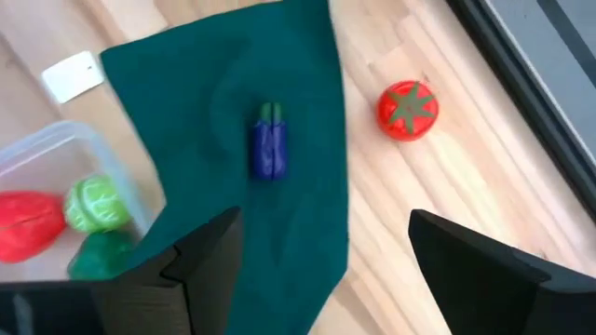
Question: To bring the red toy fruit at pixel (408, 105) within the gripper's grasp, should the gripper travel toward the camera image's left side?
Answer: No.

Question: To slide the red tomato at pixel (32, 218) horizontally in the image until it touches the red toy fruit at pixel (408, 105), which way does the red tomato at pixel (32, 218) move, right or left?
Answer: Right.

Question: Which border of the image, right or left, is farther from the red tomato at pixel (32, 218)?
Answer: Right.

